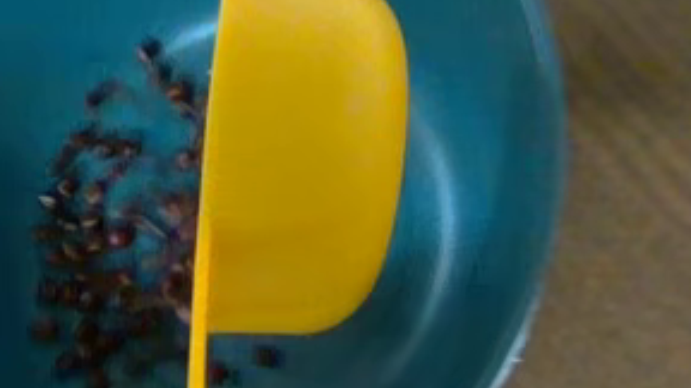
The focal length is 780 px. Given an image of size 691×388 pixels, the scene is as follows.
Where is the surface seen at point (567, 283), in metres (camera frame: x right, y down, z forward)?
(0.060, 0.026, 0.229)

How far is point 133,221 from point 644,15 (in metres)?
0.158

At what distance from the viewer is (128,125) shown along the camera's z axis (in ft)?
0.750

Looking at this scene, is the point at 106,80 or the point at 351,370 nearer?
the point at 351,370

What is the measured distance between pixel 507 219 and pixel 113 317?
0.376 ft

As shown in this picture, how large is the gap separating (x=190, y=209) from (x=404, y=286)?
0.208ft

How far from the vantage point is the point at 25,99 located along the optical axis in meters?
0.217

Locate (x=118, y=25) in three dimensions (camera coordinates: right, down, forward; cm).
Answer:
(-6.6, -4.9, 22.2)

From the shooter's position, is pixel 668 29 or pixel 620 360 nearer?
pixel 620 360

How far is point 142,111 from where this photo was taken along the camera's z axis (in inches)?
9.03

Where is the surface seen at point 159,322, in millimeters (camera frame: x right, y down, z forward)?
(-52, 36, 210)

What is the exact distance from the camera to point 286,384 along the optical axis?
7.89 inches

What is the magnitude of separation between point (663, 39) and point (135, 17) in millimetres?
150

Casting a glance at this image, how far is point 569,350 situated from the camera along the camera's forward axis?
8.80 inches

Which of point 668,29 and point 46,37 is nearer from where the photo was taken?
point 46,37

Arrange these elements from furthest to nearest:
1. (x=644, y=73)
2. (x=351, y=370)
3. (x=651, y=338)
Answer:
(x=644, y=73), (x=651, y=338), (x=351, y=370)

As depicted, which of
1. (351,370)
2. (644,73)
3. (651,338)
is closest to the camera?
(351,370)

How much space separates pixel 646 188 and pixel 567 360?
2.06 inches

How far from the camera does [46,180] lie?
0.735 feet

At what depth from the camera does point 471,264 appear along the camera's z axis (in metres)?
0.186

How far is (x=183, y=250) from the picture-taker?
0.213 meters

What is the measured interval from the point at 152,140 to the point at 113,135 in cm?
1.3

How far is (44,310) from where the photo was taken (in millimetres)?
216
